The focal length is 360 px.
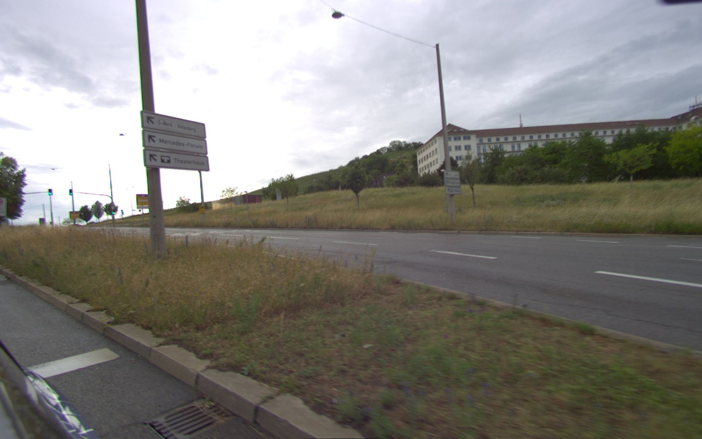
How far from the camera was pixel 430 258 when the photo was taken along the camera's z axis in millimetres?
10244

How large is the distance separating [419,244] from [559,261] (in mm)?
5410

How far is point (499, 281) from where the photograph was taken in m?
7.01

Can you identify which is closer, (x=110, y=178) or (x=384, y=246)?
(x=384, y=246)

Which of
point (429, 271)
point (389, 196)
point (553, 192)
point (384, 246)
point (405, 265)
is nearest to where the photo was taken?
point (429, 271)

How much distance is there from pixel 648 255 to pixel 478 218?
13069 millimetres

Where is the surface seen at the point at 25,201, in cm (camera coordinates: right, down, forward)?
(-3290, -167, 3754)

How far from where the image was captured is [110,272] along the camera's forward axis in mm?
8550

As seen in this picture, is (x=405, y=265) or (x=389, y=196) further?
(x=389, y=196)

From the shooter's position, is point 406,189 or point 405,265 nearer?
point 405,265

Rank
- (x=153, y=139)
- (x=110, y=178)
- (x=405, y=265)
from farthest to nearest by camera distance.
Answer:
(x=110, y=178) → (x=153, y=139) → (x=405, y=265)

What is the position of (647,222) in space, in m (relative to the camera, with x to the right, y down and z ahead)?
(13.21, 0.19, 15.97)

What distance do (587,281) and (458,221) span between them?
1625cm

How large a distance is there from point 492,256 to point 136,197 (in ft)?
199

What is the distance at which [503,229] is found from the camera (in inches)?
776

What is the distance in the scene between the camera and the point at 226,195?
57.6m

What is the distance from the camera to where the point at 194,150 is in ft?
37.2

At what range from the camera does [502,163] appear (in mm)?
69506

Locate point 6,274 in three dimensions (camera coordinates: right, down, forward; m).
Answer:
(-10.10, 1.62, 10.86)

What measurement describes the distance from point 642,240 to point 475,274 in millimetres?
10039

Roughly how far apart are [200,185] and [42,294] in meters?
40.6

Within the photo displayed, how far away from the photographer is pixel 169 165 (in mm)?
10624

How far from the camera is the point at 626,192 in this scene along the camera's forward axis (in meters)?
31.5
